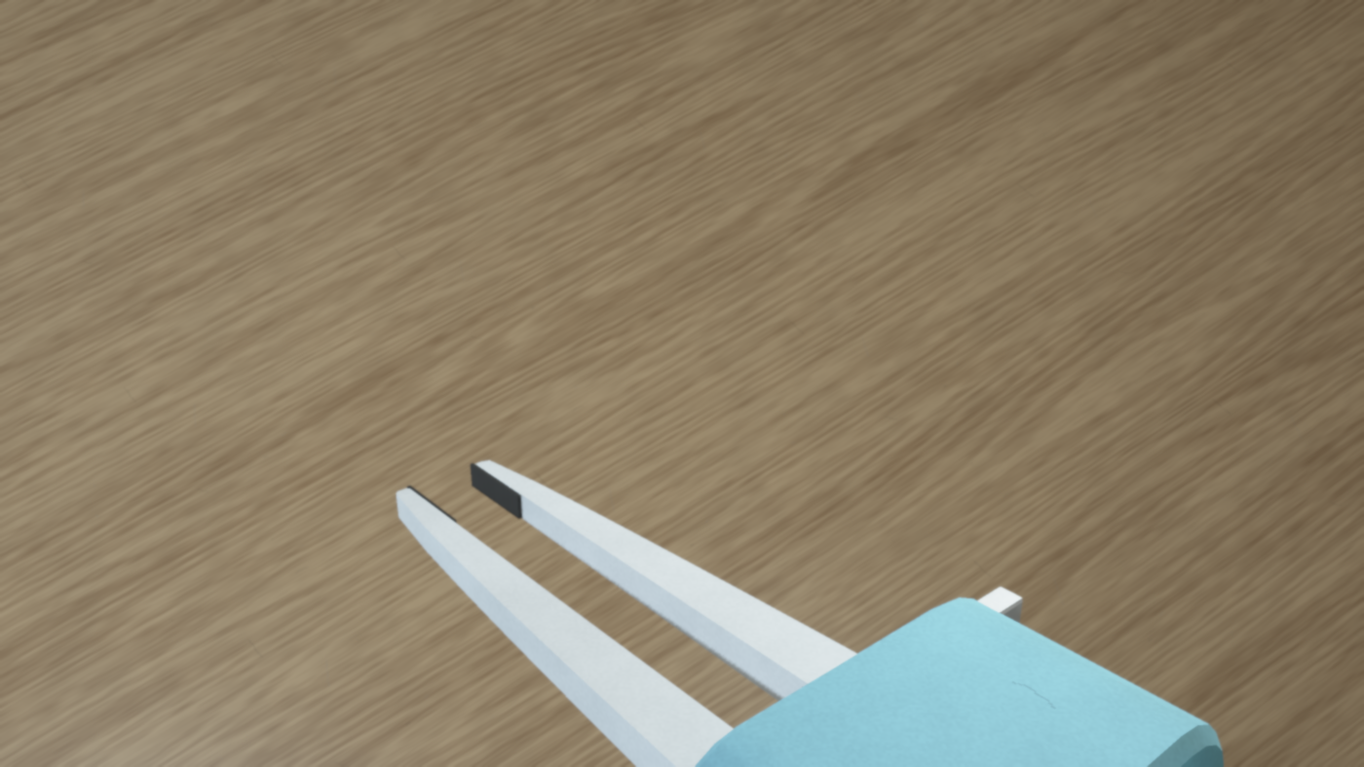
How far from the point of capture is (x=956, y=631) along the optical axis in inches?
7.75

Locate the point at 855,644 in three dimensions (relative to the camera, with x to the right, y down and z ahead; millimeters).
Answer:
(190, 286, 1290)

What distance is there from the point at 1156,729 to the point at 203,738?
1270mm

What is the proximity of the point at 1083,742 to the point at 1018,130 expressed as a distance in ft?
4.91

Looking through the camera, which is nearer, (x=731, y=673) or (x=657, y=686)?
(x=657, y=686)

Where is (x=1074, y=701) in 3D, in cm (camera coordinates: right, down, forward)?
(6.0, 4.9, 18.1)

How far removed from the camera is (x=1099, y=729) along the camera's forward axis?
0.17 metres

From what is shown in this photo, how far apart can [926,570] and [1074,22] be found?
823 millimetres

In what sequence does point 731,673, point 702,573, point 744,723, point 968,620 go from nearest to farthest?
1. point 744,723
2. point 968,620
3. point 702,573
4. point 731,673

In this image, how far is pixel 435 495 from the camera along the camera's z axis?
1.36 m

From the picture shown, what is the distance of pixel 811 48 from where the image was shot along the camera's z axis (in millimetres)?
1622

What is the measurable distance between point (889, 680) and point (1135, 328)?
136.8cm

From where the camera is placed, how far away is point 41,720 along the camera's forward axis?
1265mm

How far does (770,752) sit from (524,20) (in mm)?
1595

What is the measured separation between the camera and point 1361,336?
1.44m

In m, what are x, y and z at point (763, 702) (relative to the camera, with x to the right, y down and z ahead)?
(0.087, 0.343, 1.266)

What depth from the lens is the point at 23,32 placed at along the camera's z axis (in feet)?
5.40

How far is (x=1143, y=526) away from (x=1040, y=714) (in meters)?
1.26

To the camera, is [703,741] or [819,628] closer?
[703,741]

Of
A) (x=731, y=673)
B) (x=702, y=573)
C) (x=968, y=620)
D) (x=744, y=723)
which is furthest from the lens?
(x=731, y=673)

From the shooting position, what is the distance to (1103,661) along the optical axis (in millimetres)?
1281

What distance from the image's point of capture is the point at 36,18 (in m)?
1.66
